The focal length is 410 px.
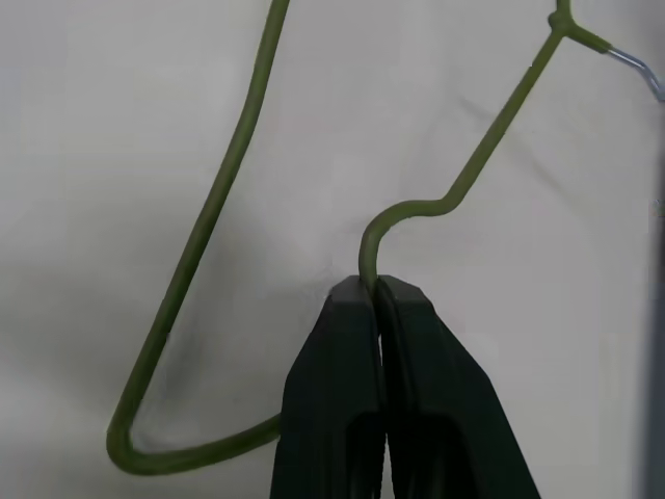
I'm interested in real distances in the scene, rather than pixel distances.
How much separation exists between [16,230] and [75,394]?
0.121 ft

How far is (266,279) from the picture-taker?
0.11 m

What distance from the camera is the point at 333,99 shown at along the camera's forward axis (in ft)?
0.44

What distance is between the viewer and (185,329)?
93mm

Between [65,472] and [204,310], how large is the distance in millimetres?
41

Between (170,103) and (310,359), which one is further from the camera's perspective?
(170,103)

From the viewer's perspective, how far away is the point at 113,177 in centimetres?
9.6

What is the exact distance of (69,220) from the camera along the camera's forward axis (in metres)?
0.09

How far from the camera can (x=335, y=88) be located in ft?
0.44

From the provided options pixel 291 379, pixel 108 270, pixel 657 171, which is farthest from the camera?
pixel 657 171

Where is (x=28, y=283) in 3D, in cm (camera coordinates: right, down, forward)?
(-6.3, 0.7, 8.4)

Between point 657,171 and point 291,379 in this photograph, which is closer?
point 291,379

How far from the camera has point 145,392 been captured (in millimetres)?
86

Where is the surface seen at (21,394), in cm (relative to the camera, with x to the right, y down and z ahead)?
(-6.1, 2.9, 7.9)

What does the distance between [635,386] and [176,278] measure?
0.741 feet

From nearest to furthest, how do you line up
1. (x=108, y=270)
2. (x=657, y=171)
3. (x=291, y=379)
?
(x=291, y=379)
(x=108, y=270)
(x=657, y=171)

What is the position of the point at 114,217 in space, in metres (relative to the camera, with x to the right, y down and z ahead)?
(-0.050, -0.007, 0.094)

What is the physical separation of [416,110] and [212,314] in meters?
0.11

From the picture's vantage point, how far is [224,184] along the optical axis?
0.11 m

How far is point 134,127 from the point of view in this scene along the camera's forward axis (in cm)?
10.0

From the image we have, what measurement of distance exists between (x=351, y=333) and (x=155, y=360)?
0.156ft

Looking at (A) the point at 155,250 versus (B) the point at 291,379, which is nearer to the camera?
(B) the point at 291,379
